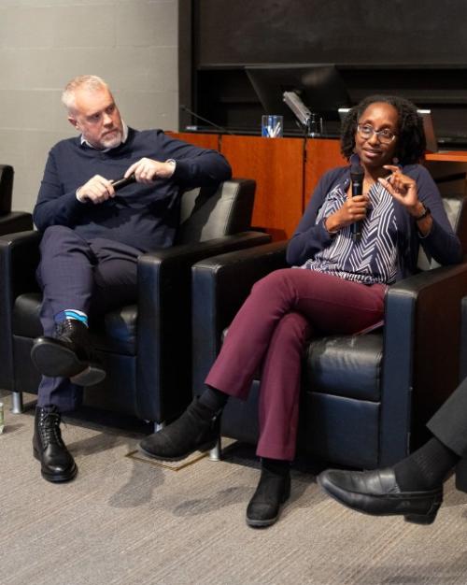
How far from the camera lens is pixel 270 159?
392cm

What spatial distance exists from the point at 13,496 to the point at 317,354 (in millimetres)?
955

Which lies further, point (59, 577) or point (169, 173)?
point (169, 173)

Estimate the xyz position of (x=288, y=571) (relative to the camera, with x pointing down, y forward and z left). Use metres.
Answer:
(0.67, 2.25, -0.13)

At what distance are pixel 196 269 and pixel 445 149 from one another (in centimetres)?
253

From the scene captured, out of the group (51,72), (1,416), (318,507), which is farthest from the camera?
(51,72)

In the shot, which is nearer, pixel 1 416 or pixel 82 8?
pixel 1 416

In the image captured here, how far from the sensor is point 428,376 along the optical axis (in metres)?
2.66

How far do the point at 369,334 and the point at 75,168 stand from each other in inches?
51.0

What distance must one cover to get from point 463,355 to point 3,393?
1872 mm

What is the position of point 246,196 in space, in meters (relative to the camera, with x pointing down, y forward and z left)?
(-0.35, 3.39, -0.05)

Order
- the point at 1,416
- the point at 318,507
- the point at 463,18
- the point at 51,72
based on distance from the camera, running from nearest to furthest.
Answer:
the point at 318,507, the point at 1,416, the point at 463,18, the point at 51,72

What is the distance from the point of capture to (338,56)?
5.30m

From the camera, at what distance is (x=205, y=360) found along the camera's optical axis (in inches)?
114

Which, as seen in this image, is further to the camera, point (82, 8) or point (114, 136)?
point (82, 8)

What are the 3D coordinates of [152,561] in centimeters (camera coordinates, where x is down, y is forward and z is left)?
(66, 230, 20)

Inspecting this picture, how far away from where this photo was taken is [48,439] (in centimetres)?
287

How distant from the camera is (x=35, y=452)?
2.93 metres

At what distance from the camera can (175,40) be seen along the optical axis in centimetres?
546

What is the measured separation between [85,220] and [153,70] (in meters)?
2.41

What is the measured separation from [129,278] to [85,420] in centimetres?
57

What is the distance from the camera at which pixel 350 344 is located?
2.64 m

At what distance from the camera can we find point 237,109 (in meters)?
5.89
